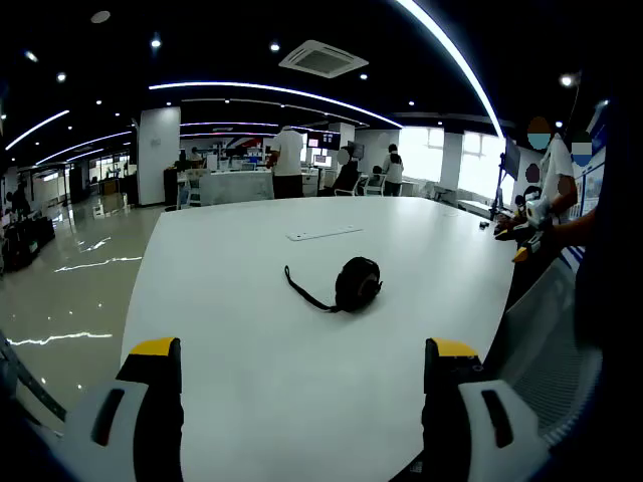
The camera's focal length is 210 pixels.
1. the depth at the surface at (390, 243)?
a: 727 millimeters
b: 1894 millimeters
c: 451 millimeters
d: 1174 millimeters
a
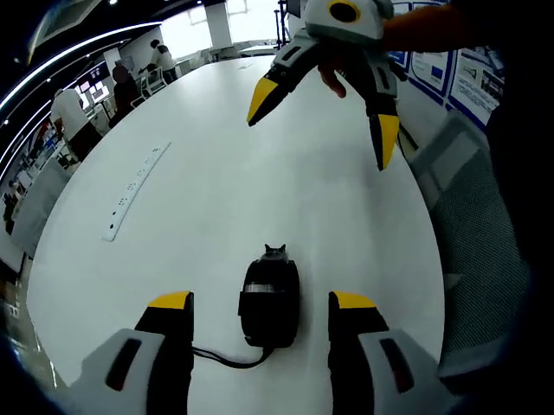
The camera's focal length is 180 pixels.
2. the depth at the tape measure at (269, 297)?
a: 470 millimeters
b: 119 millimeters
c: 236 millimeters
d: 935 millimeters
b
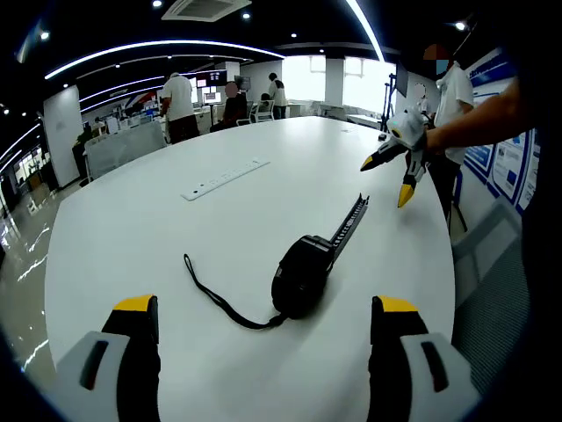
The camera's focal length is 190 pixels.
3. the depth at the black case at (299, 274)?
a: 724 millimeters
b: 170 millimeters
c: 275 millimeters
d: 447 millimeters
b
